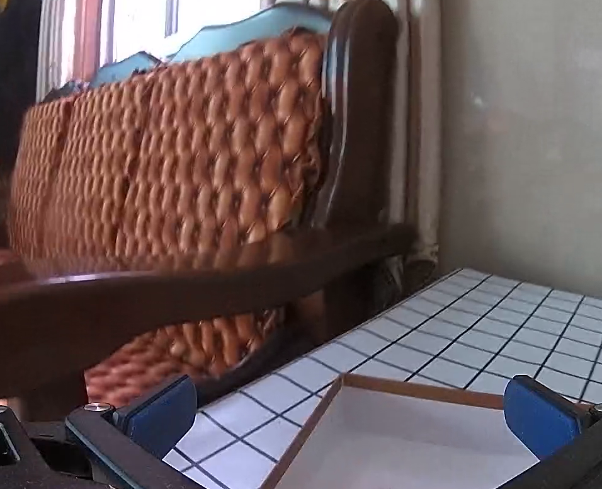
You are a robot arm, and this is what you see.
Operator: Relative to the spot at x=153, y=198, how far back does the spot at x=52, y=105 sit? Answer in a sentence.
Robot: The extra depth of the spot at x=52, y=105 over the spot at x=153, y=198 is 535 mm.
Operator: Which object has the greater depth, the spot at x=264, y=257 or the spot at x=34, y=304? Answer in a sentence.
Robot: Checking the spot at x=264, y=257 against the spot at x=34, y=304, the farther from the camera turns out to be the spot at x=264, y=257.
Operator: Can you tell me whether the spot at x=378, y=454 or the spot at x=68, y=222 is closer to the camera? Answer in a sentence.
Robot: Comparing the spot at x=378, y=454 and the spot at x=68, y=222, the smaller distance from the camera belongs to the spot at x=378, y=454.
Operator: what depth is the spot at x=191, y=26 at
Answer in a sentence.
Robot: Judging by eye, the spot at x=191, y=26 is 1285 mm from the camera.
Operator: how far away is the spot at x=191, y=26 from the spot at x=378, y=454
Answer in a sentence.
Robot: In the real scene, the spot at x=378, y=454 and the spot at x=191, y=26 are separated by 1333 mm, point to point.
